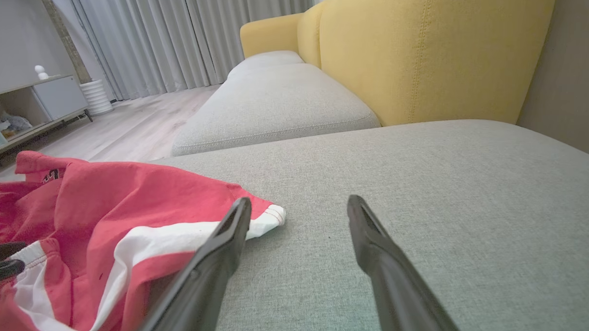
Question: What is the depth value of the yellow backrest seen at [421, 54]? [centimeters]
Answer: about 50cm

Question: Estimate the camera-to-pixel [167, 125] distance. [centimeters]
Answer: about 202cm

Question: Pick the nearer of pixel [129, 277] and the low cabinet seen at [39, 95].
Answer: pixel [129, 277]

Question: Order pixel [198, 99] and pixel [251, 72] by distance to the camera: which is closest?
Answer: pixel [251, 72]

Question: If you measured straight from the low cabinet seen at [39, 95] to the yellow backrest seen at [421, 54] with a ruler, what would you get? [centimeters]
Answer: about 292cm

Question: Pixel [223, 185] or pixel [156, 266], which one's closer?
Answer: pixel [156, 266]

